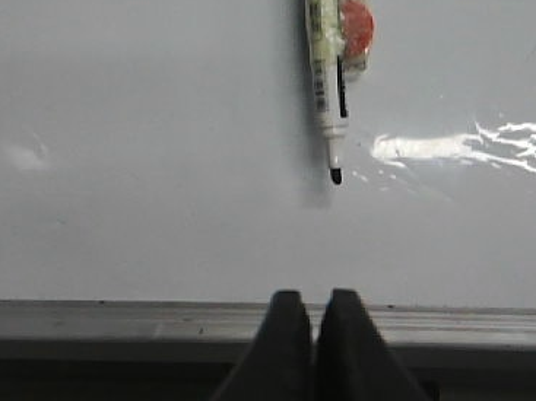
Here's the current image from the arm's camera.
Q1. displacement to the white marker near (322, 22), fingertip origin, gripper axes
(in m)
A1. 0.006 m right, 0.009 m up, 0.215 m forward

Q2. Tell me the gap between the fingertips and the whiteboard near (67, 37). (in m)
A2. Roughly 0.264 m

